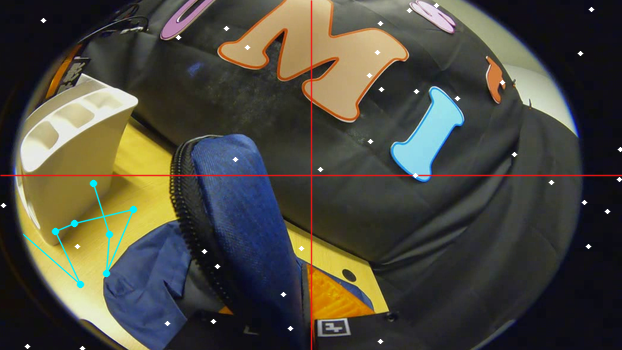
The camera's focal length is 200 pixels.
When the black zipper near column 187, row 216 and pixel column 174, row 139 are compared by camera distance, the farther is pixel column 174, row 139.
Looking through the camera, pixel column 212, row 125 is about 39 centimetres away.
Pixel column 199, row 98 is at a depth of 36 centimetres.
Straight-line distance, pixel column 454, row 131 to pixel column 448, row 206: 28 centimetres.
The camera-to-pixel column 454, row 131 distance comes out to 43 centimetres.
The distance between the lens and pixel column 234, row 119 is 39 centimetres.
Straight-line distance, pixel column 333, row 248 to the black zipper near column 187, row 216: 56 centimetres.
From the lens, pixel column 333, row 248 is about 54 centimetres away.
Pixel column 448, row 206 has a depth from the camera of 52 centimetres.
